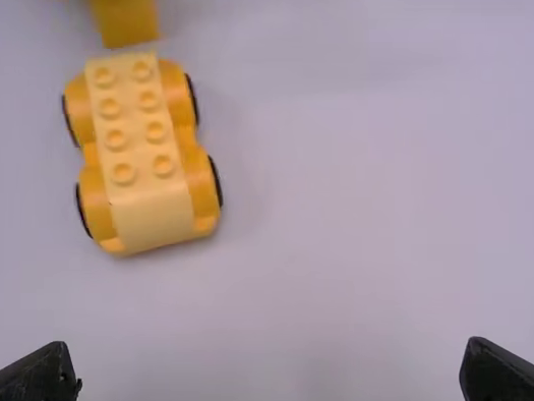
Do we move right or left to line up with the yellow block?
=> Going by the photo, left.
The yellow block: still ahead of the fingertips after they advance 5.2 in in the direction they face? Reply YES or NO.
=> YES
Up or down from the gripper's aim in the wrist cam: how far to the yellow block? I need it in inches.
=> Moving 2.9 in up aligns it.
